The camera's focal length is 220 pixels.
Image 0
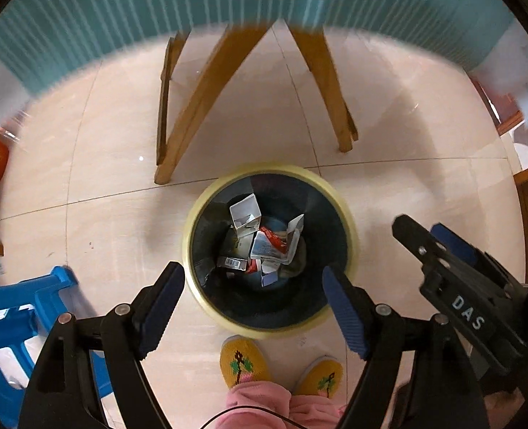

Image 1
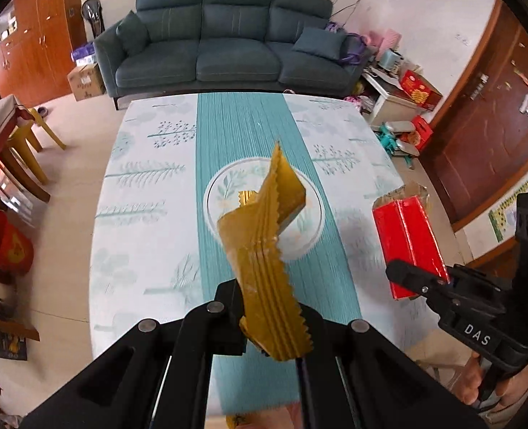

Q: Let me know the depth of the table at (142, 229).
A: 13.7 inches.
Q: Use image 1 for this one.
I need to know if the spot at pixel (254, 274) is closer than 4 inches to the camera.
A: Yep.
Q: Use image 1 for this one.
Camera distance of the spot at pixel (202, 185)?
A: 16.3 inches.
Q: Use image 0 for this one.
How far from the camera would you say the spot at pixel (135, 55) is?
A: 17.5 inches.
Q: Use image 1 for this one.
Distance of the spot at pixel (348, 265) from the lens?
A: 15.0 inches.
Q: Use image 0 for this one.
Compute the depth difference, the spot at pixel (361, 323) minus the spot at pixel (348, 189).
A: -12.6 inches.
